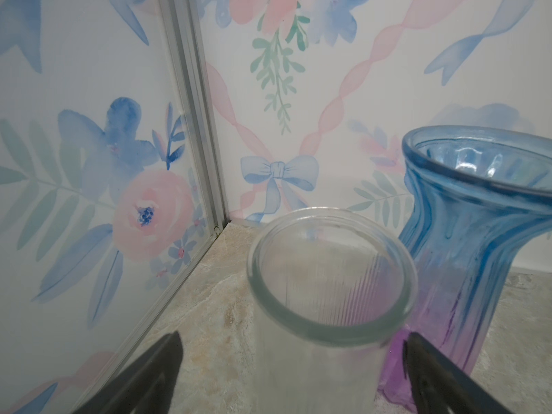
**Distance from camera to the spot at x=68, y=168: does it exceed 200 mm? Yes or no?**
yes

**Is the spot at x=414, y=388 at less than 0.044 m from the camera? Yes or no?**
no

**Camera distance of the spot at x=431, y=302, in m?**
0.157

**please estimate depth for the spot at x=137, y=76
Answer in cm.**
29.5

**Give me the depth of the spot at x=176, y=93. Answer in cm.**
35.6

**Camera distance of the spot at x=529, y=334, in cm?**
25.5

